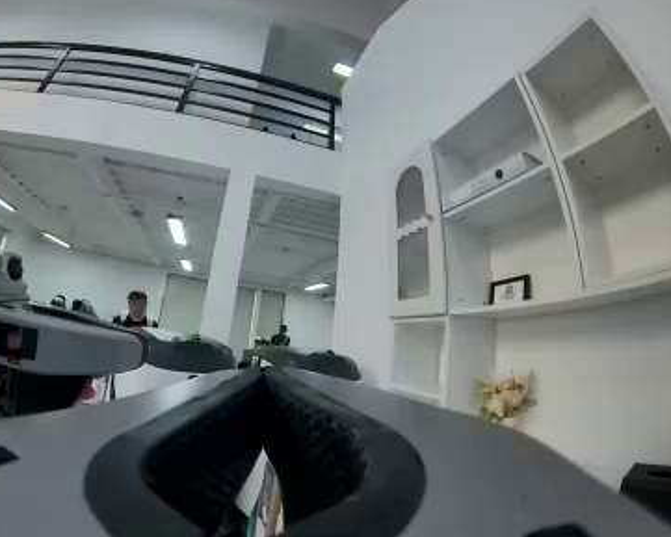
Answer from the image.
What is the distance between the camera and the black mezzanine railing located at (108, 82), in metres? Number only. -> 1.84
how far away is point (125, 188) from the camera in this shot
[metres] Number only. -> 2.77
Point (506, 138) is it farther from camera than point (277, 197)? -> No
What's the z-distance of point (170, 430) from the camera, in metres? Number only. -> 0.06
